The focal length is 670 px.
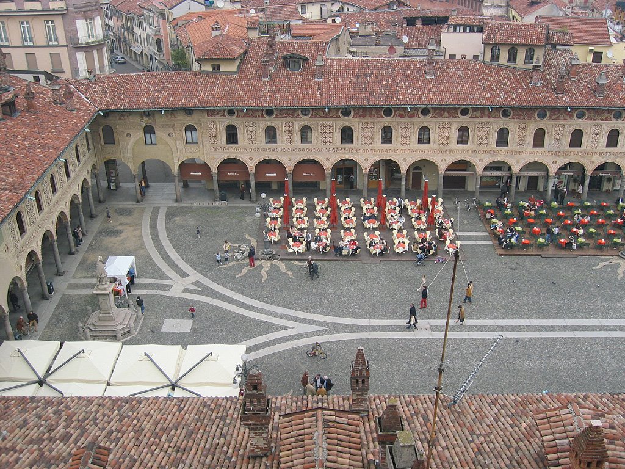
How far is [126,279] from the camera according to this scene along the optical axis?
35.6 metres

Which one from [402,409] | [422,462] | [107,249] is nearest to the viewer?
[422,462]

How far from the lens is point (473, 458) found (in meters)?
18.9

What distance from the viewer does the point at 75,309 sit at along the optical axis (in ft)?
114

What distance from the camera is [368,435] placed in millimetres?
19328

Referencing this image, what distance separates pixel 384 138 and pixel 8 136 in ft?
76.7

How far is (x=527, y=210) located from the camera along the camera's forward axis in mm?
43844

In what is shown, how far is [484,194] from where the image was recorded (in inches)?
1907

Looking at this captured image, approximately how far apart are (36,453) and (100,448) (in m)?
4.03

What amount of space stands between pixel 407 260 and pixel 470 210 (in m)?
8.84

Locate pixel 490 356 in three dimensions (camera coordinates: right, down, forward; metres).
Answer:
(8.18, 5.63, 30.91)

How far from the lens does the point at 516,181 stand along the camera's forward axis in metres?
47.0

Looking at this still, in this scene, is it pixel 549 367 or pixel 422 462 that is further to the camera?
pixel 549 367

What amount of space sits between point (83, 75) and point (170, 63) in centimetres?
2398

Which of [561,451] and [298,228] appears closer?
[561,451]

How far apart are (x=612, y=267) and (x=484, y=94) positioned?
13.5 metres

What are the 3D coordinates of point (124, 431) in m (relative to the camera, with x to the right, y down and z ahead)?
(-5.67, 5.94, 20.30)

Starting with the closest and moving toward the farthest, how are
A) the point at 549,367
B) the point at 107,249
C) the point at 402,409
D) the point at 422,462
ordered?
the point at 422,462, the point at 402,409, the point at 549,367, the point at 107,249

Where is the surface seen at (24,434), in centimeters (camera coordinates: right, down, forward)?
(-871, 605, 2034)

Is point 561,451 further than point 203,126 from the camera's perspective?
No

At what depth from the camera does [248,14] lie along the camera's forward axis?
253 ft

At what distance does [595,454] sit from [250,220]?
31500mm

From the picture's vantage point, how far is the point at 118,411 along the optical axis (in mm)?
21594
